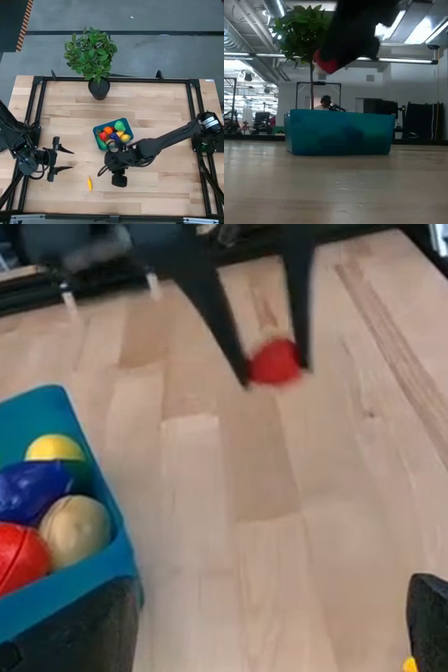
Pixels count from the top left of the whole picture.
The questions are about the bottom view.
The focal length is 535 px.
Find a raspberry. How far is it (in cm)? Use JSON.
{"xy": [273, 363], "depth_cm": 23.8}
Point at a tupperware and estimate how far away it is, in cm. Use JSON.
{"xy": [12, 606], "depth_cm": 24.3}
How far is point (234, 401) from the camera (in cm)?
43.2
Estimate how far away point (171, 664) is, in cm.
27.0
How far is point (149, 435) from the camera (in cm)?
42.1
